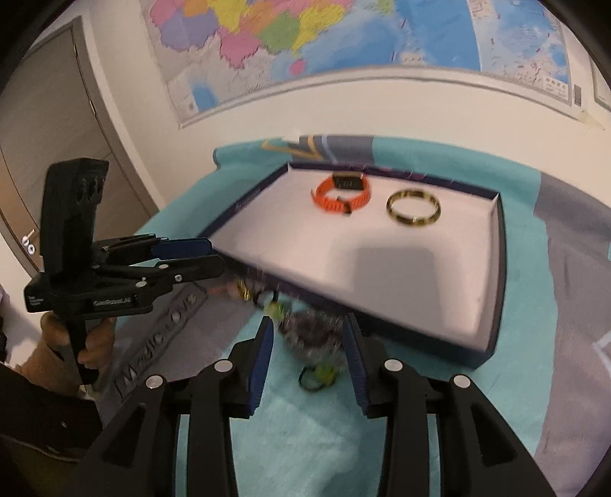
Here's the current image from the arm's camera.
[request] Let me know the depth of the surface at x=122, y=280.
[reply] 11.4 centimeters
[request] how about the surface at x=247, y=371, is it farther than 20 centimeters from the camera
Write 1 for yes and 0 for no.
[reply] 0
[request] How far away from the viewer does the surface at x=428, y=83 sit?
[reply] 20.4 centimeters
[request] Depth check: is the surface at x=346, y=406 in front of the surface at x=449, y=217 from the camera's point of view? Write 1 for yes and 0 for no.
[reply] 1
